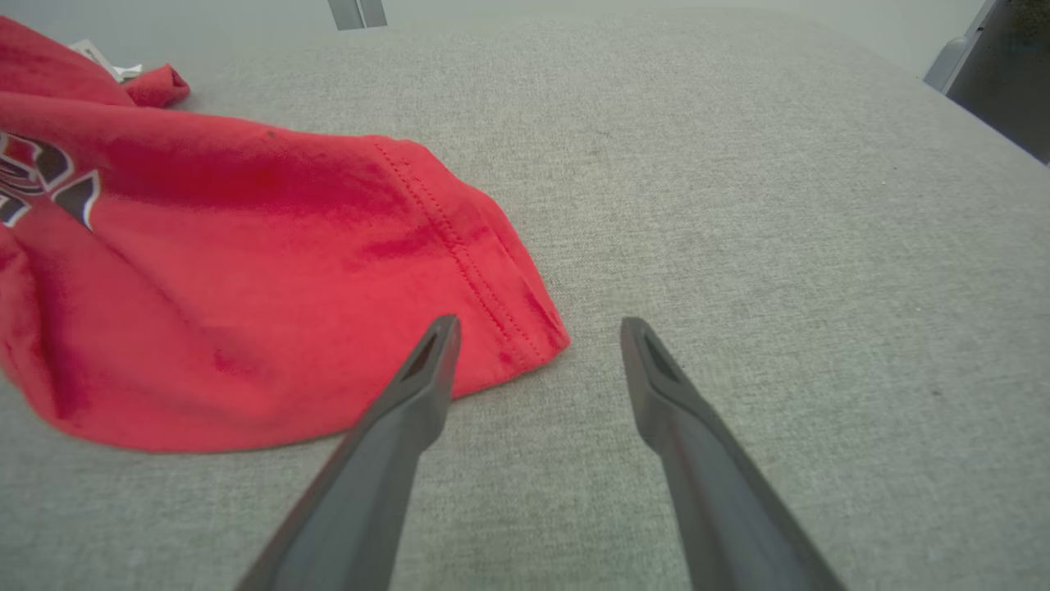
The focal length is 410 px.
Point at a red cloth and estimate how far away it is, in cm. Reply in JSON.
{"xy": [239, 255], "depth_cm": 14.5}
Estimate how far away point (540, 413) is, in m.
0.119
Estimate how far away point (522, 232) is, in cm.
15.9
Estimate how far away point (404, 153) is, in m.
0.148
